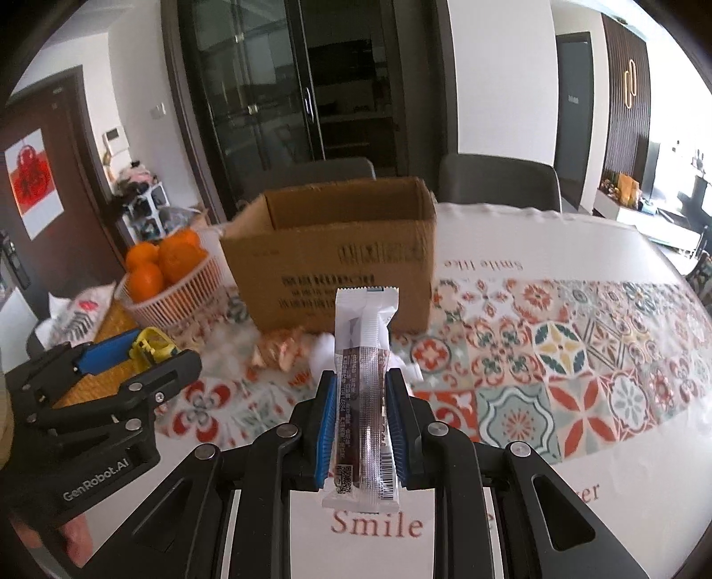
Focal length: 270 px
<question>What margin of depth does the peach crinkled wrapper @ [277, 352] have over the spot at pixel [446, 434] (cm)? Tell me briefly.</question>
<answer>The peach crinkled wrapper @ [277, 352] sits 23.6 cm further back.</answer>
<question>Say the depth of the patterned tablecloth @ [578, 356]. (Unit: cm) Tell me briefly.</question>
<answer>Depth: 27.4 cm.</answer>
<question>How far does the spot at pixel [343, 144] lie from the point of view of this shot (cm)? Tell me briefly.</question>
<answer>Close to 281.2 cm.</answer>
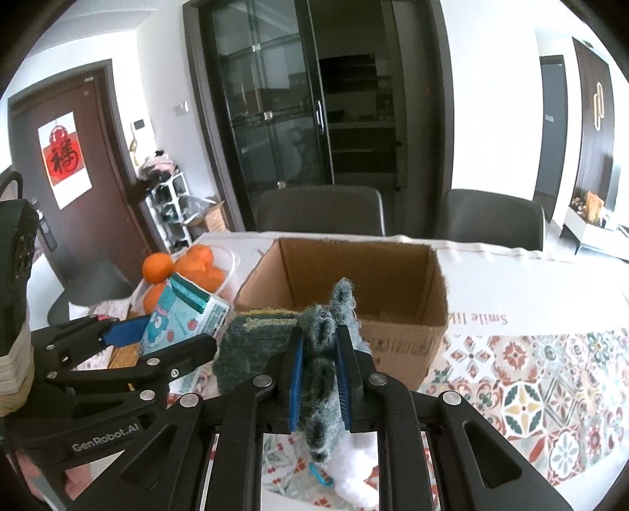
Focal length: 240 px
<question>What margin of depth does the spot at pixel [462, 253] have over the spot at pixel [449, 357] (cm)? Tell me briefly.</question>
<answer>The spot at pixel [462, 253] sits 19.1 cm further back.</answer>
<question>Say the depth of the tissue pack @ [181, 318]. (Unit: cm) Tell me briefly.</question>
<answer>Depth: 13.0 cm.</answer>
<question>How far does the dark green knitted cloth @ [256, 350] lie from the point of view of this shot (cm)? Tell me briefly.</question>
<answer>Close to 13.1 cm.</answer>
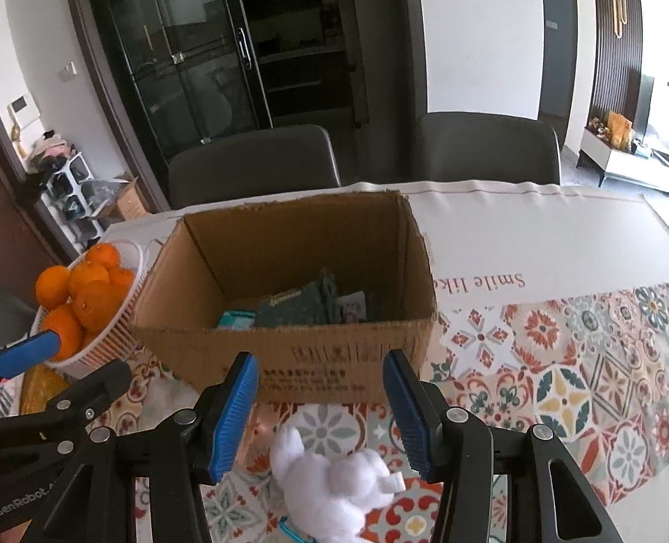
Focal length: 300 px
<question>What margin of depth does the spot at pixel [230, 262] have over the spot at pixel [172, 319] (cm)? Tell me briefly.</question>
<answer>The spot at pixel [230, 262] sits 8.0 cm further back.</answer>
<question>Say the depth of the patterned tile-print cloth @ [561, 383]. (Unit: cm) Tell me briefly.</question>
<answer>Depth: 26.1 cm.</answer>
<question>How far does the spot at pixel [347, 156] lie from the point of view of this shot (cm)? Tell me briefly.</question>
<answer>Close to 212.2 cm.</answer>
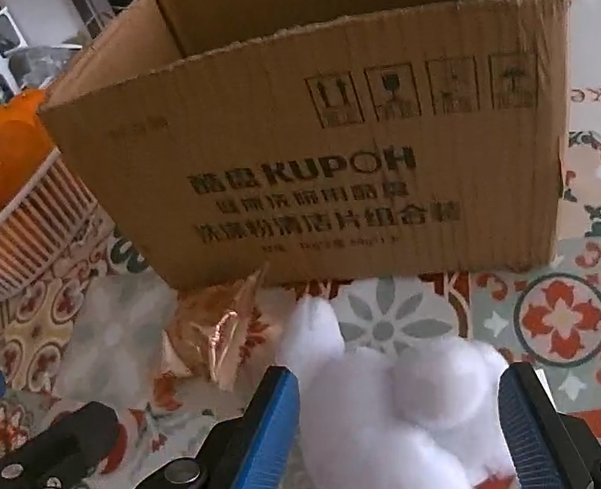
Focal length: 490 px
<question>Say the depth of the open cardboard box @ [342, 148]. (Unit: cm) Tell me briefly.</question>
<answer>Depth: 19.1 cm.</answer>
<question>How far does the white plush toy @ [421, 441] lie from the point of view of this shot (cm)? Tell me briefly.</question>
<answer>Close to 15.6 cm.</answer>
